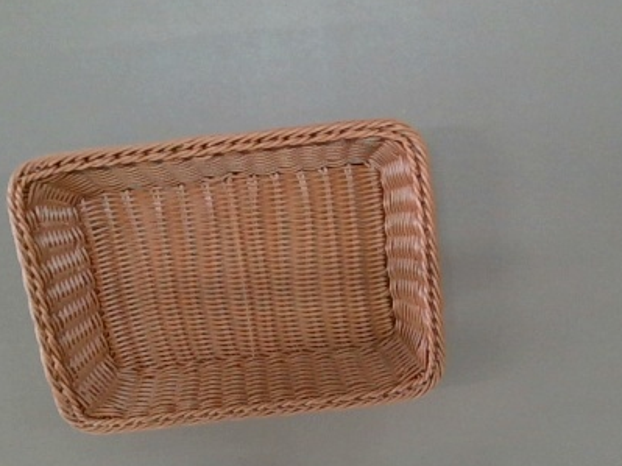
Prompt: Looking at this photo, what's the depth of the brown wicker basket at 214,147? Reply in plain English.
Response: Estimated at 49 centimeters.

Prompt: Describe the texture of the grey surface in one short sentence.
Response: The grey surface looks smooth and plain, with no clear pattern.

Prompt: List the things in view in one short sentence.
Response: An empty brown woven basket is on a plain grey surface.

Prompt: Work out how far pixel 602,225 is from the brown wicker basket at 214,147. Reply in plain English.
Response: Estimated: 36 centimeters.

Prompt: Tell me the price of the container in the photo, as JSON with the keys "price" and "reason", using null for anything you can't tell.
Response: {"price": null, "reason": "The photo doesn't show what it cost."}

